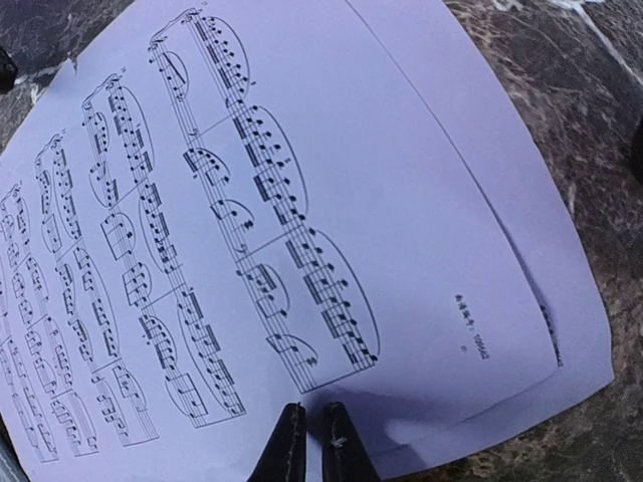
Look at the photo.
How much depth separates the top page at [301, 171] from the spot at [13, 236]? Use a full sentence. With the top page at [301, 171] set to zero depth, the spot at [13, 236] sits at 46 mm.
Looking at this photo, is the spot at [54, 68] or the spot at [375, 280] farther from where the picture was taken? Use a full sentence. Given the spot at [54, 68] and the spot at [375, 280], the farther one from the lens is the spot at [54, 68].
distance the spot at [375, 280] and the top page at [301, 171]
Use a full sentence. The spot at [375, 280] and the top page at [301, 171] are 38 mm apart.
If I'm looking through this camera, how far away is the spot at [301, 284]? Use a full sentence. The spot at [301, 284] has a depth from the camera of 99 mm.
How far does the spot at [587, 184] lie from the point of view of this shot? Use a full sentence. From the viewpoint of this photo, the spot at [587, 184] is 79 mm away.
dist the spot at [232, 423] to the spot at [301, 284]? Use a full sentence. The spot at [232, 423] and the spot at [301, 284] are 55 mm apart.
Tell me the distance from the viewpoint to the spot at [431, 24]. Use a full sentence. From where the picture was taken, the spot at [431, 24] is about 92 mm away.
